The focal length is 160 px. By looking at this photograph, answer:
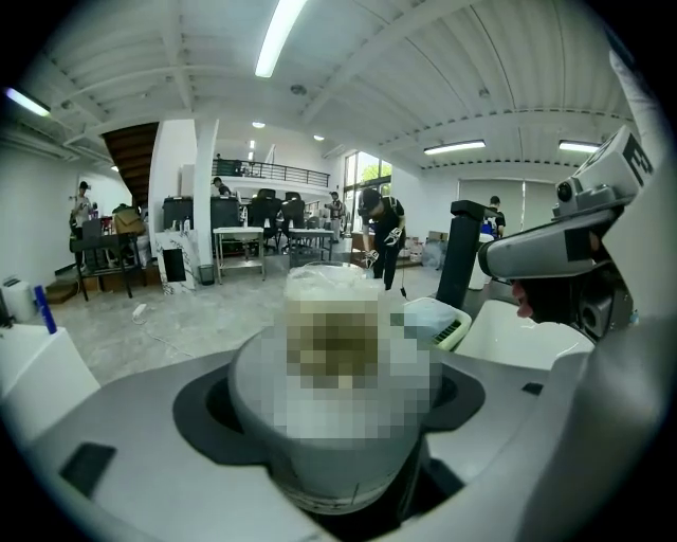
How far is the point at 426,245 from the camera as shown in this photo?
14.101 feet

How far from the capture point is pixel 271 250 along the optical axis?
3.37 metres

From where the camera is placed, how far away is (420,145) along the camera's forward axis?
3.03 meters

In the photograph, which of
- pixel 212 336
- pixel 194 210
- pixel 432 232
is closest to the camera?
pixel 212 336

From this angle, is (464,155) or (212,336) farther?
(464,155)

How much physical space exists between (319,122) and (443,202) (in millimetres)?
3952

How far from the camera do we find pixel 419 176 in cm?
443.5

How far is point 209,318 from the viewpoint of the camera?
1.47 m

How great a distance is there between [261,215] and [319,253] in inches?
54.77

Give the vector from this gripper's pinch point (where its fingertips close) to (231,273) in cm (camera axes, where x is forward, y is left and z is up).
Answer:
(257.8, 201.4, -4.6)

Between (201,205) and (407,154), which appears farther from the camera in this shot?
(407,154)

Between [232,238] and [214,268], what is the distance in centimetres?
63.0

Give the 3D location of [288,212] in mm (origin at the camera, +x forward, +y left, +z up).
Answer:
(2964, 974, 1096)

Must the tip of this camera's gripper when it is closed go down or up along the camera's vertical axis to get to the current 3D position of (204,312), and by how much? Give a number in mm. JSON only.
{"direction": "down", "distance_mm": 466}

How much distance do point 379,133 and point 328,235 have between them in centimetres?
260.9

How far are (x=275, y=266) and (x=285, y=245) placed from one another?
0.70 m

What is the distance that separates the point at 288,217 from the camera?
9.812 feet

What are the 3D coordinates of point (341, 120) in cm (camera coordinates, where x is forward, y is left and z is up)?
(251.4, -5.8, 294.2)

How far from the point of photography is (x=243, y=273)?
275.6 centimetres

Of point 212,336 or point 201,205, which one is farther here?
point 201,205

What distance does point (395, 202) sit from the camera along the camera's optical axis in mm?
1605

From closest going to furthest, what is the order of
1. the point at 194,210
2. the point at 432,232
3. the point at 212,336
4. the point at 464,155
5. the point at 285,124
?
1. the point at 212,336
2. the point at 194,210
3. the point at 285,124
4. the point at 464,155
5. the point at 432,232

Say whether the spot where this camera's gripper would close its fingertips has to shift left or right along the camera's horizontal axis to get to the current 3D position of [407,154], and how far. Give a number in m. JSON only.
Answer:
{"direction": "right", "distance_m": 1.887}

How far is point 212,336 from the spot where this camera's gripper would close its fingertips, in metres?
1.76

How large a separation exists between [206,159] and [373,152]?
3.58 meters

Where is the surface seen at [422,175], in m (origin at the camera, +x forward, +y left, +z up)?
(4.435, -2.735, 3.027)

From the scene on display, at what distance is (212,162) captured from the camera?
6.325ft
